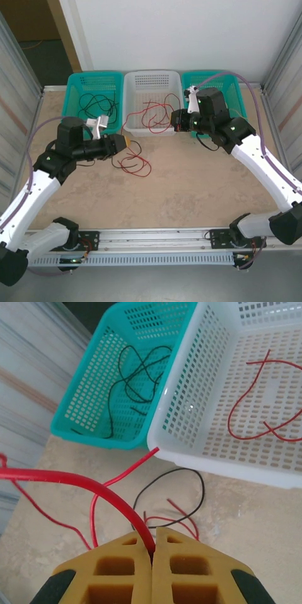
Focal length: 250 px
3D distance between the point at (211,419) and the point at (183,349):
0.13 m.
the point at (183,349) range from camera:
0.41 m.
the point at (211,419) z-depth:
0.44 m.
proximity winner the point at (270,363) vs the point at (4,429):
The point at (270,363).
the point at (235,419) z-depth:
0.42 m.
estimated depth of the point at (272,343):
0.44 m.
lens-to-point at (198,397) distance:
0.43 m.
